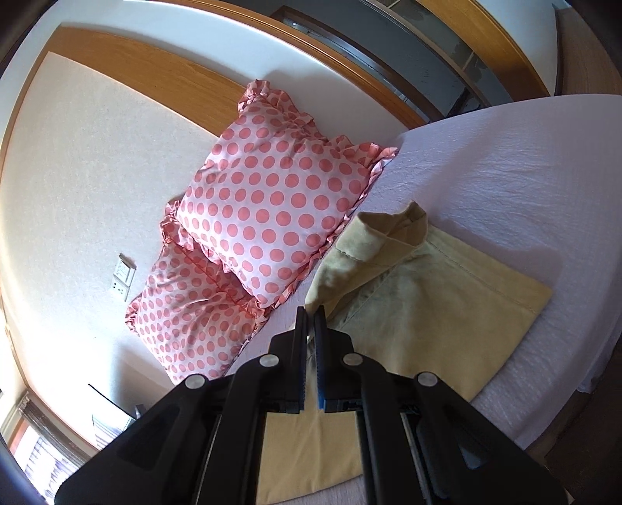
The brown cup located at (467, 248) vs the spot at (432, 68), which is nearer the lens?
I can't see the brown cup here.
